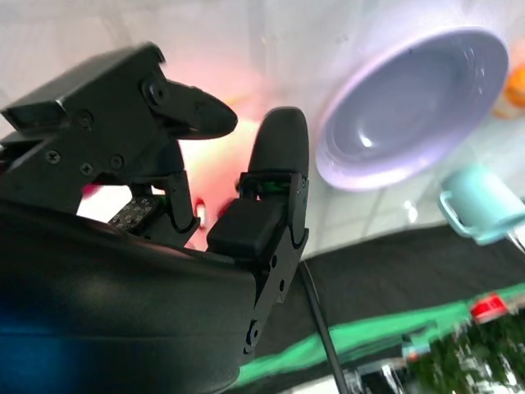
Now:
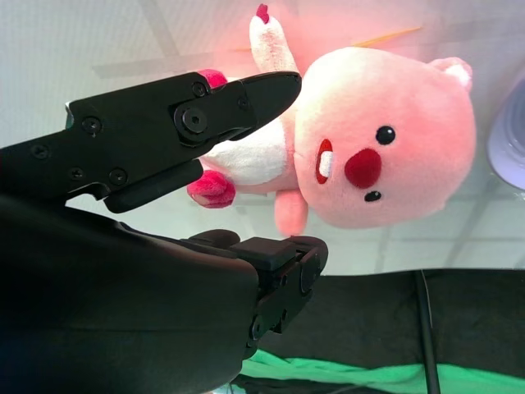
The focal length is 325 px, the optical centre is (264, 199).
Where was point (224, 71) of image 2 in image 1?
hidden
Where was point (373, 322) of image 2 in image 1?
[273, 313]
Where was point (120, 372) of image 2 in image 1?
on the gripper
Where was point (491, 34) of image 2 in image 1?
[299, 93]
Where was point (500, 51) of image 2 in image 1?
[308, 102]
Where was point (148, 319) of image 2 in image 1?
on the gripper
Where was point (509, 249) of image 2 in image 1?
[353, 228]
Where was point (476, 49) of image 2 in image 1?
[292, 103]
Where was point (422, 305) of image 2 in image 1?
[308, 285]
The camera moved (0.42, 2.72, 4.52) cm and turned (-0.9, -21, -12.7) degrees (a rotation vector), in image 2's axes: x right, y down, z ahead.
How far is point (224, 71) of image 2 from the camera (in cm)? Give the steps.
Match in image 1: hidden, so can't triangulate
Estimated depth ≈ 23.6 cm
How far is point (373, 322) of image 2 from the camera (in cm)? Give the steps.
Match in image 1: (273, 313)
Lens distortion: small
Corrected for the turn = (273, 313) rotated by (0.9, 21, 12.7) degrees = (370, 328)
Parallax in y = 328 − 322 = 6 px, too small to triangulate
Estimated depth ≈ 77.7 cm
